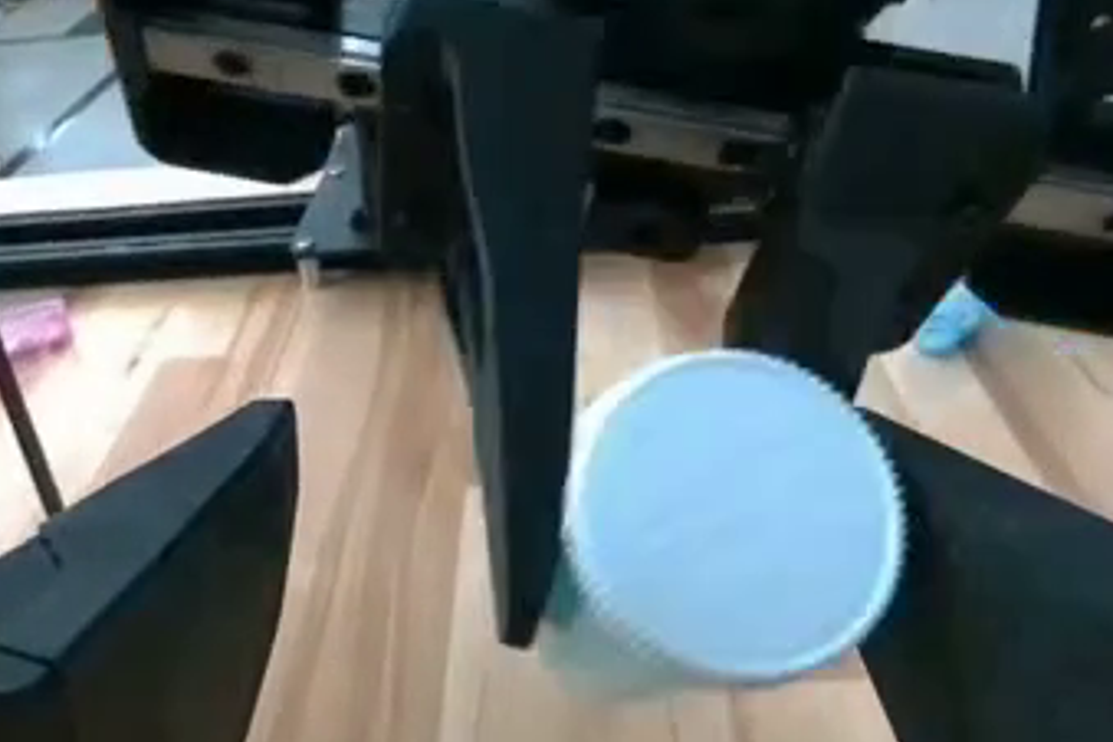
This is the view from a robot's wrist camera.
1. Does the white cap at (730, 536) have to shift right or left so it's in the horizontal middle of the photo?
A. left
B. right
A
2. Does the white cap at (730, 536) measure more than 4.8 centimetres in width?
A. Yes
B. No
B
